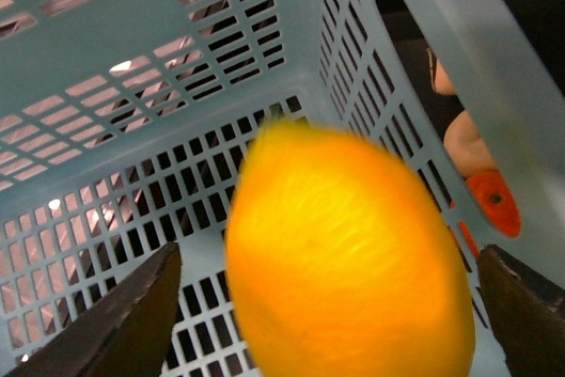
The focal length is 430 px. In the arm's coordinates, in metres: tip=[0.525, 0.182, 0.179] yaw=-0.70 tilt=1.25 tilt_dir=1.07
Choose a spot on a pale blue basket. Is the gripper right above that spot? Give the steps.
Pale blue basket: at (111, 64)
Spot straight below the gripper: (325, 259)
Gap right in the image ≈ -0.131 m
Gap up in the image ≈ 0.152 m
Image right, in the arm's axes = (cos(yaw), sin(yaw)) = (cos(-0.70), sin(-0.70)) = (0.765, -0.644)
Image up, in the arm's axes = (-sin(yaw), cos(yaw)) = (0.644, 0.765)
Move = gap right × image right + gap up × image up = -0.131 × (0.765, -0.644) + 0.152 × (0.644, 0.765) = (-0.002, 0.201) m
New position = tip + move = (0.525, 0.182) + (-0.002, 0.201) = (0.523, 0.383) m
Distance to move = √((-0.002)² + 0.201²) = 0.201 m
Lined up (within 0.02 m)? 0.201 ≥ 0.02, so no
